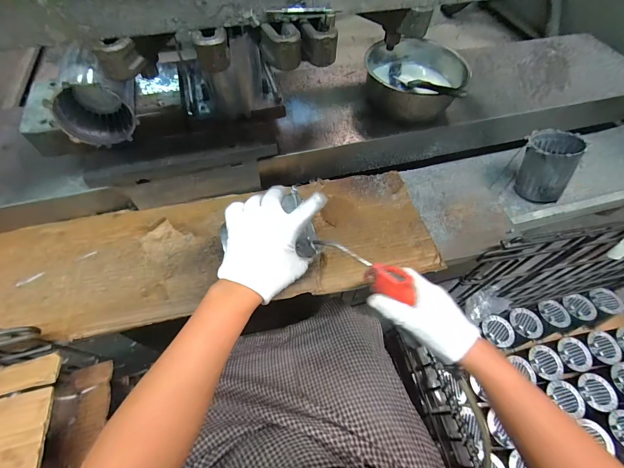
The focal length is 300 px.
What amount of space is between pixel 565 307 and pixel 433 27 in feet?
3.34

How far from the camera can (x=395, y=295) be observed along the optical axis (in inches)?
14.58

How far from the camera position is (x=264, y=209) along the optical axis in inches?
14.70

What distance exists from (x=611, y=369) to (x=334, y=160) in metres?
0.97

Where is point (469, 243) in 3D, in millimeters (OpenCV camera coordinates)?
(260, 16, 497)

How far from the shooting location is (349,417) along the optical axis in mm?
456

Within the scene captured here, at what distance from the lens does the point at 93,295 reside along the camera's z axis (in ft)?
1.44

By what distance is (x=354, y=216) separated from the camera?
1.698 feet

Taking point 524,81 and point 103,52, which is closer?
point 103,52

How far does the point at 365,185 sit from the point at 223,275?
1.058ft

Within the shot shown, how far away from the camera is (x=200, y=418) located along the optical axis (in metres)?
0.29

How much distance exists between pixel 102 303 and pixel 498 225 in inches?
25.05

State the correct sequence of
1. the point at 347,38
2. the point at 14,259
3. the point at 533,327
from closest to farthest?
the point at 14,259 < the point at 533,327 < the point at 347,38

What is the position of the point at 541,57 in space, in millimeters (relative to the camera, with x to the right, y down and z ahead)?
(544, -418, 713)

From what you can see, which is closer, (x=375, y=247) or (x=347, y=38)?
(x=375, y=247)

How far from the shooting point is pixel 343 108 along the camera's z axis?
600 millimetres

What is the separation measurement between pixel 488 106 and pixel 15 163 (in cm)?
88.7

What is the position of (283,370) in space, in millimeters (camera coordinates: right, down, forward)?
(-54, 261, 573)

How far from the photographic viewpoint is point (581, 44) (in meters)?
0.75

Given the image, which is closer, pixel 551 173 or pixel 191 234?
pixel 191 234

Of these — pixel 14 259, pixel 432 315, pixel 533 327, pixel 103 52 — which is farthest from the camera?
pixel 533 327

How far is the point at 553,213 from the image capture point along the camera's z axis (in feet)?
1.87

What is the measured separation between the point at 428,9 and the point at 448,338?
0.35 m
